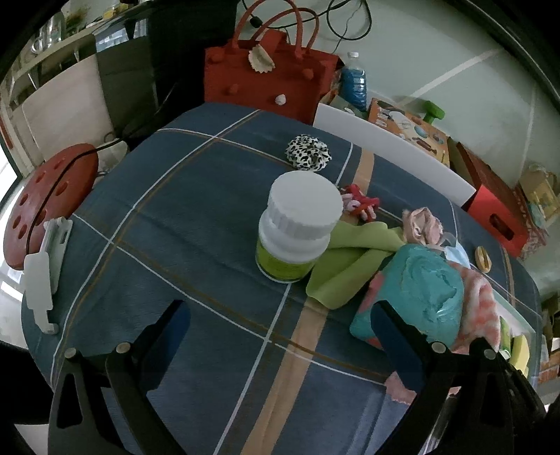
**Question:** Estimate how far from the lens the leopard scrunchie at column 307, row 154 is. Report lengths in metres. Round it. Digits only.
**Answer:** 0.27

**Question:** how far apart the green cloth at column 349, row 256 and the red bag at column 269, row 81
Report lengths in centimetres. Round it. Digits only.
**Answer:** 41

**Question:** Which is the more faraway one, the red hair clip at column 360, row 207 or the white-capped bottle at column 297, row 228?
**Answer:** red hair clip

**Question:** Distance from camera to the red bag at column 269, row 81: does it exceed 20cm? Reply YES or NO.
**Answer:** YES.

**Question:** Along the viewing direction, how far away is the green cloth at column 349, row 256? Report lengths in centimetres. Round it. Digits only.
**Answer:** 22

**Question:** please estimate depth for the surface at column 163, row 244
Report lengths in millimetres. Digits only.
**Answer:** 206

